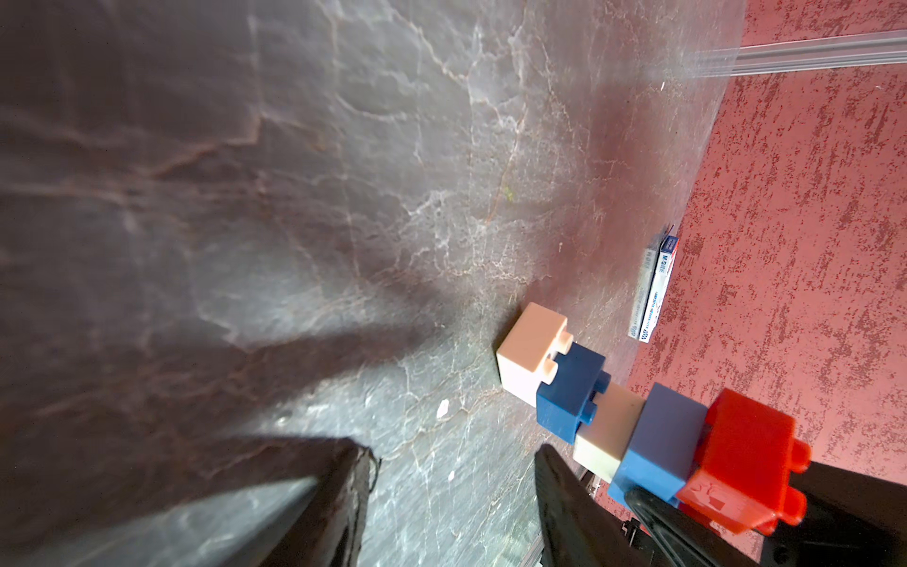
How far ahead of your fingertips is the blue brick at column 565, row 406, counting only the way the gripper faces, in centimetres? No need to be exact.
4 centimetres
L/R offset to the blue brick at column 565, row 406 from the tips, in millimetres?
49 millimetres right
